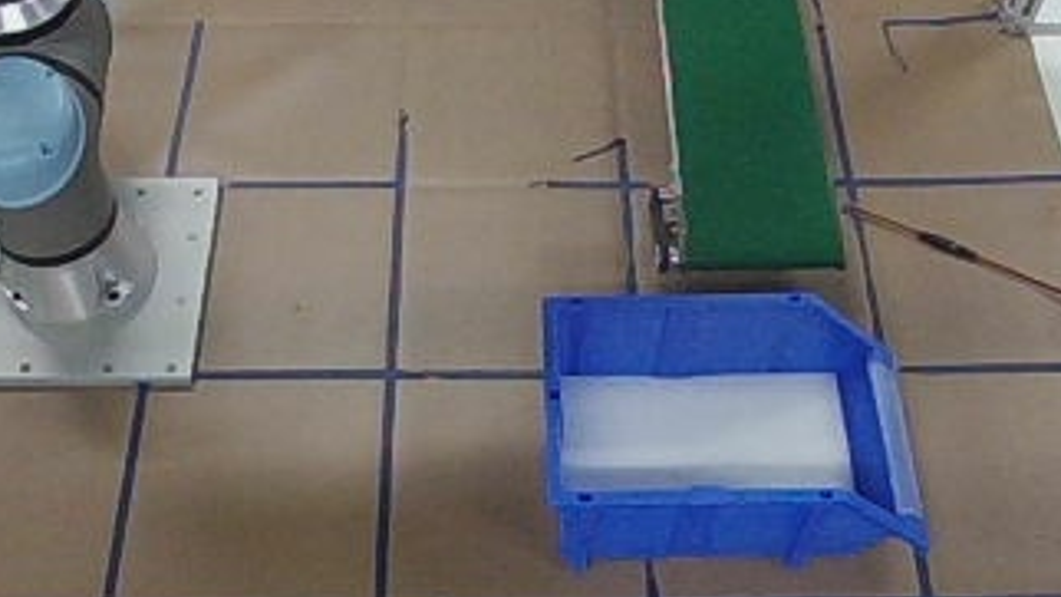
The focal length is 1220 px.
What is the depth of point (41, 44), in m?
1.078
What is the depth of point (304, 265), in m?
1.250
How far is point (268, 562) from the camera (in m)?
1.086
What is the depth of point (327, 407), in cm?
116.1
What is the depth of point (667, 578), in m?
1.074
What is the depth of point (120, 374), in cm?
117.7
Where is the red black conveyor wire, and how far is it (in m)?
(937, 242), 1.256 m
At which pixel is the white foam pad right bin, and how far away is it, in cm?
(614, 430), 111.3 cm
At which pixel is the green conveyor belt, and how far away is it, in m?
(752, 176), 1.211 m
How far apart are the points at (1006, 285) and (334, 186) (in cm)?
70.1
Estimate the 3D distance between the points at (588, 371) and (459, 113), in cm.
38.2
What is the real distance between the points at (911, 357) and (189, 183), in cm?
76.3
